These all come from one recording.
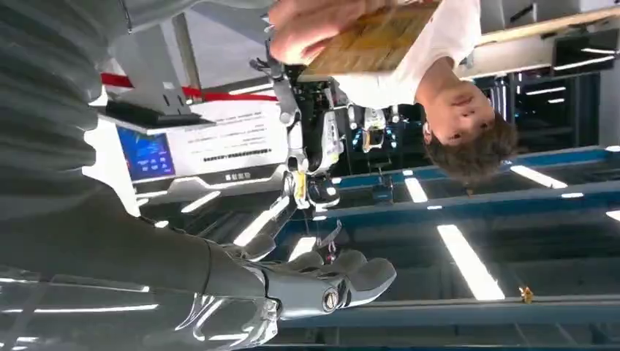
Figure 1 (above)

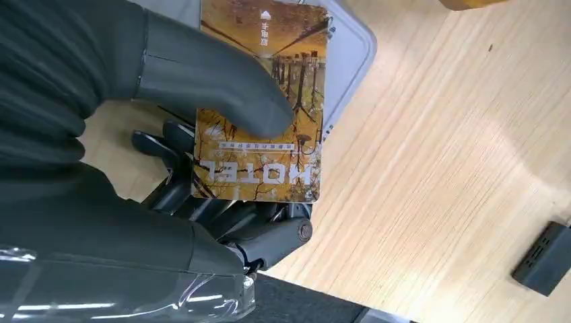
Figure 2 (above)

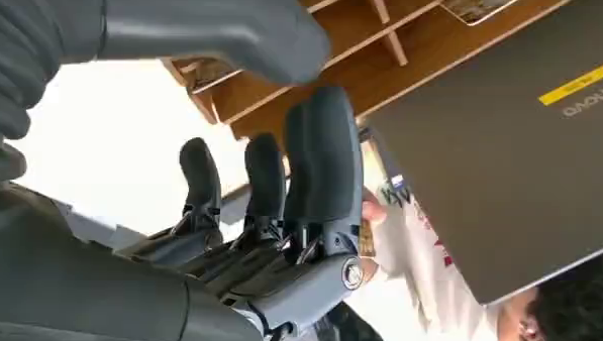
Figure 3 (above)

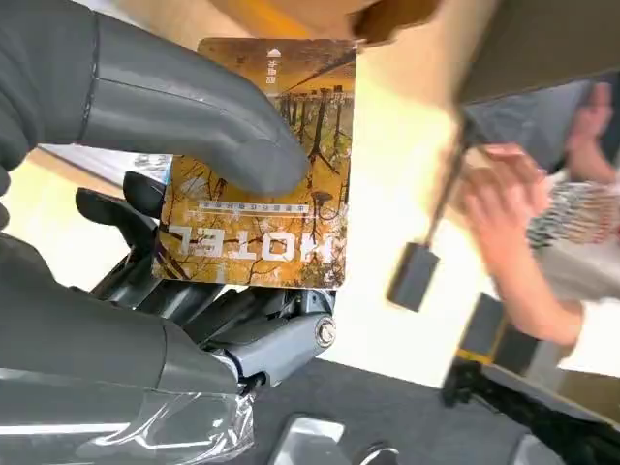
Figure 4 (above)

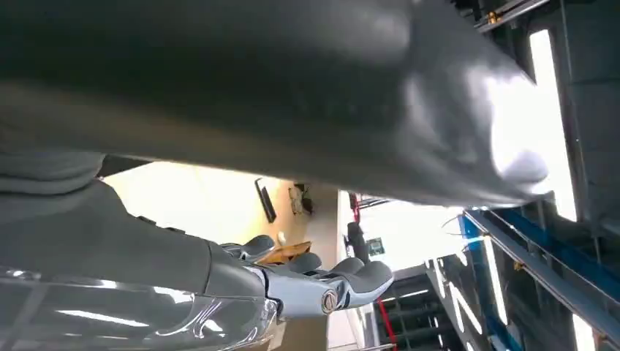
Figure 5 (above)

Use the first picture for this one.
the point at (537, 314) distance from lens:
2.04 metres.
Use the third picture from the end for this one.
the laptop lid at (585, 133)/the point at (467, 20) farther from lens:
The laptop lid at (585, 133).
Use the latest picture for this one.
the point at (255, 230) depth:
0.95 metres.
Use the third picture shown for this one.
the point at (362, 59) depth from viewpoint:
0.26 metres.
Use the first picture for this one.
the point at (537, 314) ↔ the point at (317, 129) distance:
1.86 metres.
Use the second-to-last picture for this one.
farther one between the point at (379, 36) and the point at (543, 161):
The point at (543, 161).
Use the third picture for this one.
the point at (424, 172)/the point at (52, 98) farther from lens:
The point at (424, 172).
